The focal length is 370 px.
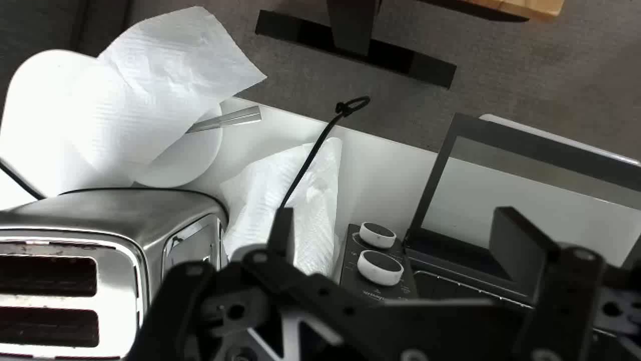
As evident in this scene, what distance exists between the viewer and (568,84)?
1.15 meters

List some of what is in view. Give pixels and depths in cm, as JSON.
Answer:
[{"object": "oven door", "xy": [541, 187], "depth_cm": 46.1}]

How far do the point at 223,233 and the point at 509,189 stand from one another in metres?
0.37

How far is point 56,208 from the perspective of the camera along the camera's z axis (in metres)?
0.37

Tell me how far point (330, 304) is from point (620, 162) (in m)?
0.48

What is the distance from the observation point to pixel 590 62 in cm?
114.1

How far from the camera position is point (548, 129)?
45.98 inches

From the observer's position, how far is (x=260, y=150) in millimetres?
498

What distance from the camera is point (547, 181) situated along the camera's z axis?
455mm

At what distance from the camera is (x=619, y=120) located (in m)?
1.14

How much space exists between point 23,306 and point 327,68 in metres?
1.06

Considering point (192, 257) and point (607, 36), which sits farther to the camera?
point (607, 36)

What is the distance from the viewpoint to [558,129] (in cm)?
116.4

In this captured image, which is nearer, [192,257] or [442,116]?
[192,257]

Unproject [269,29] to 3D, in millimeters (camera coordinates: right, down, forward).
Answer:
(-171, -494, 1191)

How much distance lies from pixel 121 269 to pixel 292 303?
29.4 cm

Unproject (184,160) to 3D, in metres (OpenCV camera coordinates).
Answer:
(-0.184, -0.029, 0.488)

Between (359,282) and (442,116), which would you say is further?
(442,116)
